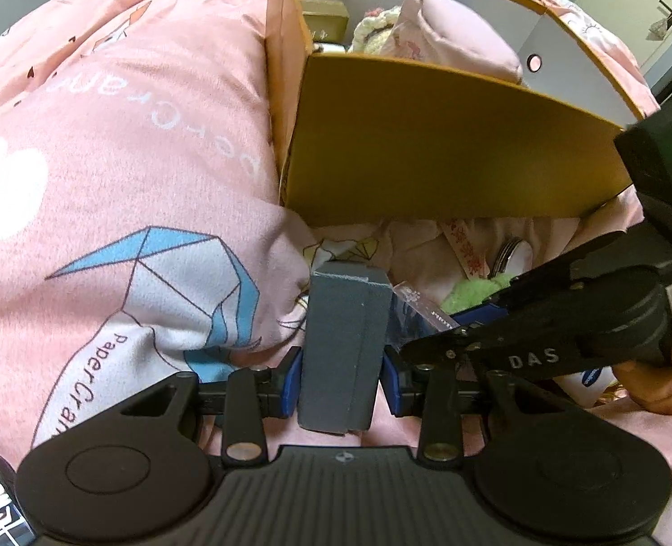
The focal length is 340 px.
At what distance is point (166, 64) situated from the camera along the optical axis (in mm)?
144

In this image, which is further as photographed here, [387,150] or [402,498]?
[387,150]

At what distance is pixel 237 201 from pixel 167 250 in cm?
4.0

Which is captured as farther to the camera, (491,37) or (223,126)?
(223,126)

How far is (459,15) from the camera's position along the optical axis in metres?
0.118

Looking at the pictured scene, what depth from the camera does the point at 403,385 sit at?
4.02 inches

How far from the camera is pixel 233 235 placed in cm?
12.9

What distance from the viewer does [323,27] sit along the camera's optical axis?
217 millimetres

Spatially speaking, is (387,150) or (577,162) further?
(577,162)

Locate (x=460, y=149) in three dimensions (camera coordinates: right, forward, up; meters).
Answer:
(0.059, 0.145, 0.059)

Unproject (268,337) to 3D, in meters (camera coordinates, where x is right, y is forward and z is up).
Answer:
(-0.032, 0.154, -0.030)

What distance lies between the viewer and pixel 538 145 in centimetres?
14.6

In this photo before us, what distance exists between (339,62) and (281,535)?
0.400 feet

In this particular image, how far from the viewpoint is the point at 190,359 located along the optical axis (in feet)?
0.383

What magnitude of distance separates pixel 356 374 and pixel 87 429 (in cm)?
9.9

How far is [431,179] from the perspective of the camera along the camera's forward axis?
0.548 ft

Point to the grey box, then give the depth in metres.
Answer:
(342, 342), 0.129 metres

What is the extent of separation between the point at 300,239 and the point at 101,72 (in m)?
0.145
